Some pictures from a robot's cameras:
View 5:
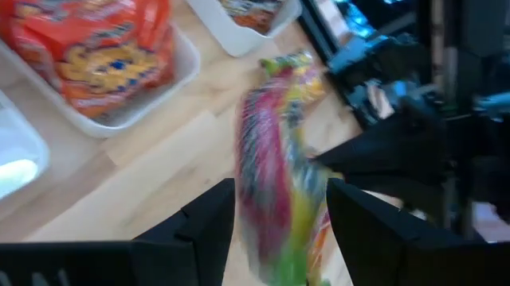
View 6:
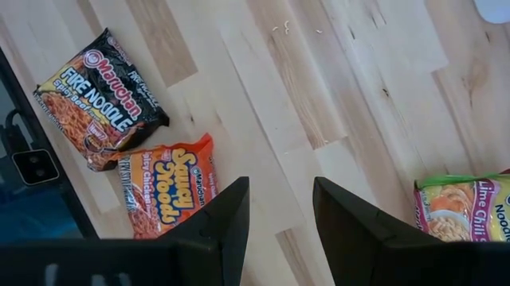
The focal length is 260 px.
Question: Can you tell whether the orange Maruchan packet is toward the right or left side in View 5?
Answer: left

